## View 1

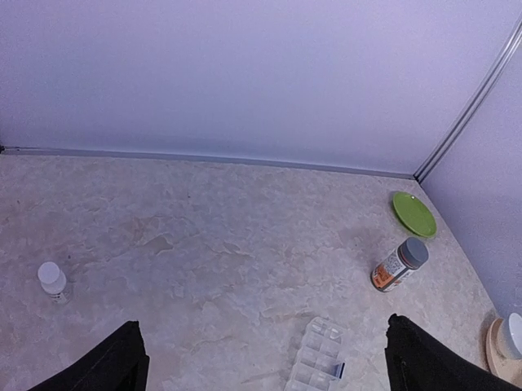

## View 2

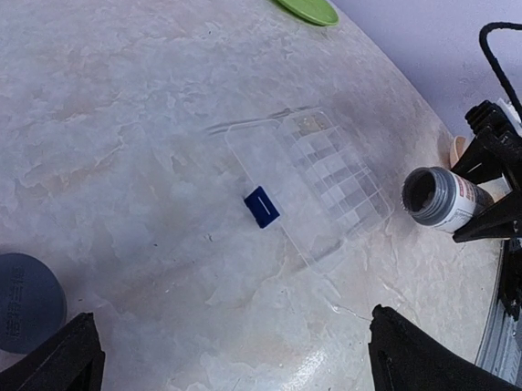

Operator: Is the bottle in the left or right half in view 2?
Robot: Right.
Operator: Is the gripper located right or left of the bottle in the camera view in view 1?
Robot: Right.
